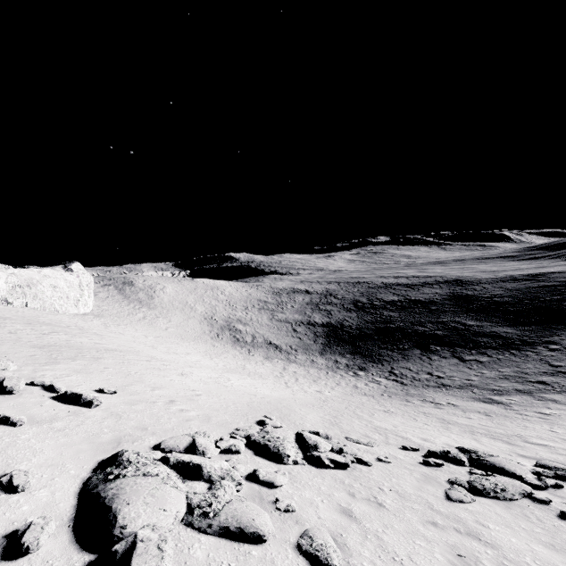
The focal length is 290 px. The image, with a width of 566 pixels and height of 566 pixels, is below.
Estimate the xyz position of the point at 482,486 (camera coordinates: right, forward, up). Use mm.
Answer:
(5933, 8477, -6079)

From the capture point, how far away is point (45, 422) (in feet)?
25.8

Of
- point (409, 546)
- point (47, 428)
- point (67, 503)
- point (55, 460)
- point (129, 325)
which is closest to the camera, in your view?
point (67, 503)

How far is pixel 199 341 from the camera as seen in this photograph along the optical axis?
46.4m

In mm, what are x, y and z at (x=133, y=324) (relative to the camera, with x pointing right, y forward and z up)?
(-23264, 44275, -6641)

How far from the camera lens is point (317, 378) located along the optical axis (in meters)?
35.0

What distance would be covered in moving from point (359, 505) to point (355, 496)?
434 mm

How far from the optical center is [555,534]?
21.6ft

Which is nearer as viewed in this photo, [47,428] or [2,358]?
[47,428]

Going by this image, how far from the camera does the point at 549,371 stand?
28217mm

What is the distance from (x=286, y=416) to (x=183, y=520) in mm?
10549

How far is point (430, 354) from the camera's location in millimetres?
40031

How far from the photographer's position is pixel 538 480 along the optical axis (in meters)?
9.36

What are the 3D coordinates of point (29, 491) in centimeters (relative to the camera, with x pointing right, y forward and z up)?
(-460, 513, -380)

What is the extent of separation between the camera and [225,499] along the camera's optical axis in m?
5.67

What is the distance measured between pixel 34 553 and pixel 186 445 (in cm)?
425

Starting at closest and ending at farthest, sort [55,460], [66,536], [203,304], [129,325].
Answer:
1. [66,536]
2. [55,460]
3. [129,325]
4. [203,304]

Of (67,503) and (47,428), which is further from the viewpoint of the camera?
(47,428)

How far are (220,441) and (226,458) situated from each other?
0.90 metres

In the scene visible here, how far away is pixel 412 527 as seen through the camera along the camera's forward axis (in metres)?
6.27

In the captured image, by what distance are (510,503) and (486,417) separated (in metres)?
14.5

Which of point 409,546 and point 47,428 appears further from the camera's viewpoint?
point 47,428

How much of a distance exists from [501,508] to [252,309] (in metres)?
62.9
